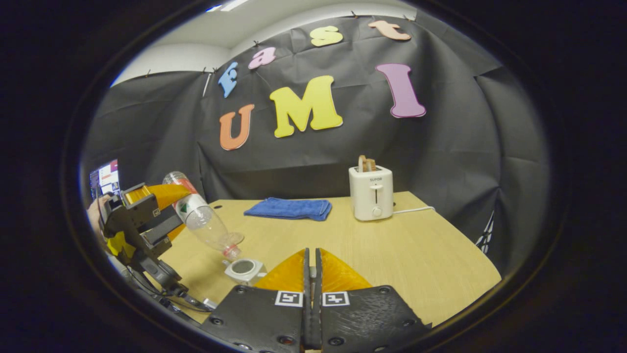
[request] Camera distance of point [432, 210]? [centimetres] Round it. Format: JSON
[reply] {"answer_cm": 46}
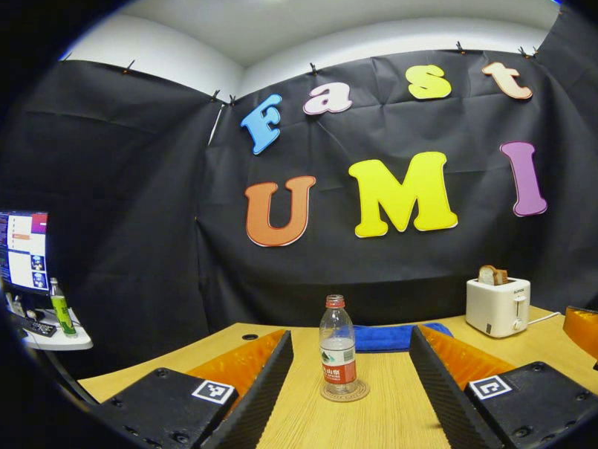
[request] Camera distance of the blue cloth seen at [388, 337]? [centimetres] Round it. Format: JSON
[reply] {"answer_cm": 49}
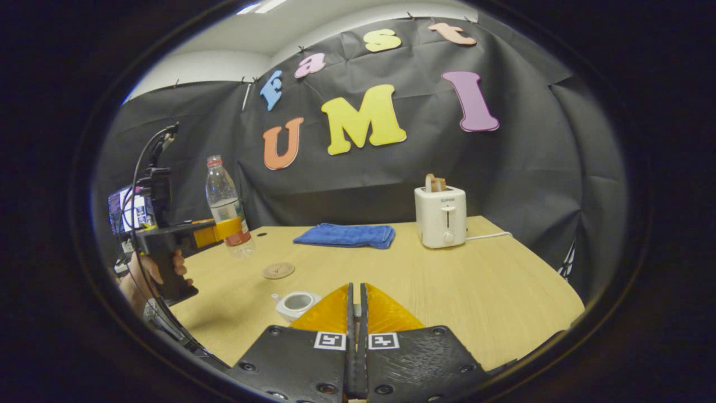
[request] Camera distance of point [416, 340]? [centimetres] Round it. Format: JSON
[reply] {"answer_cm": 6}
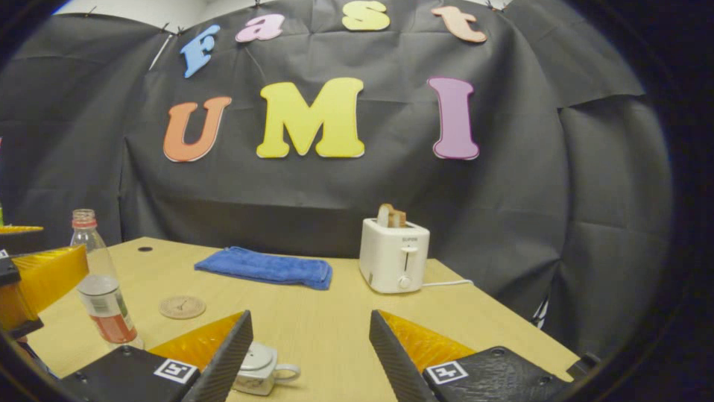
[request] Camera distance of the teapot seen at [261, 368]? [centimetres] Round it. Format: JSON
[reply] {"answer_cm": 17}
